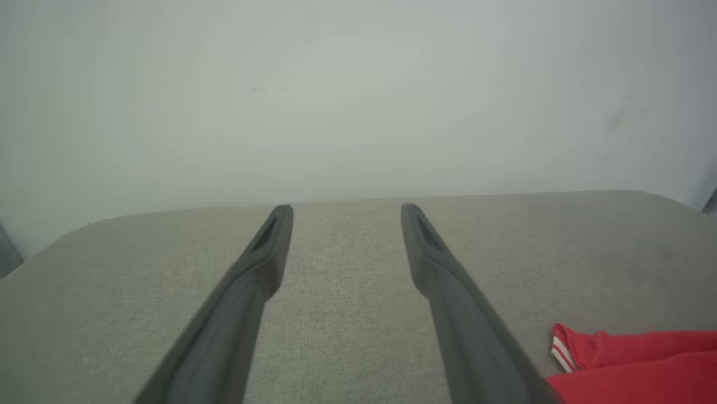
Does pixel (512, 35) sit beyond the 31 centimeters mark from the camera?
Yep.

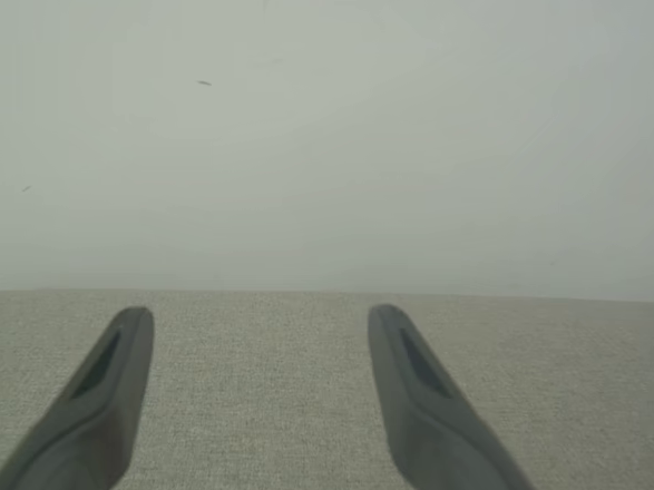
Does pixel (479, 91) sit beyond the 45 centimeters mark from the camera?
Yep.

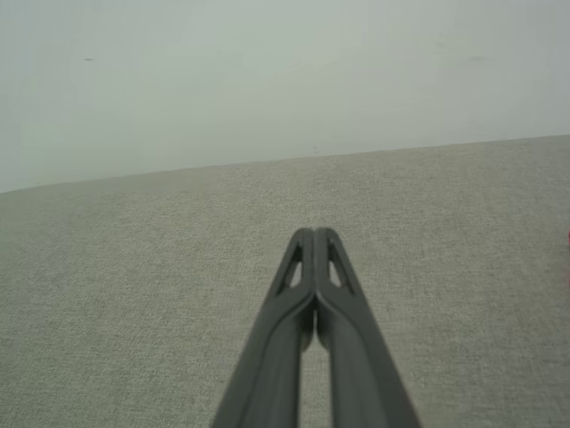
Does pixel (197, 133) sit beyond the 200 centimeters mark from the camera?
Nope.

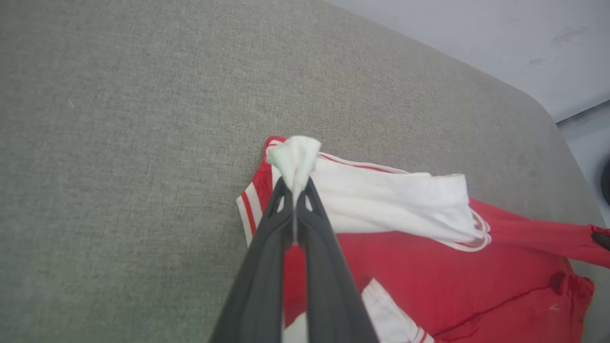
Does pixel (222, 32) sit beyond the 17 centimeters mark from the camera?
Yep.

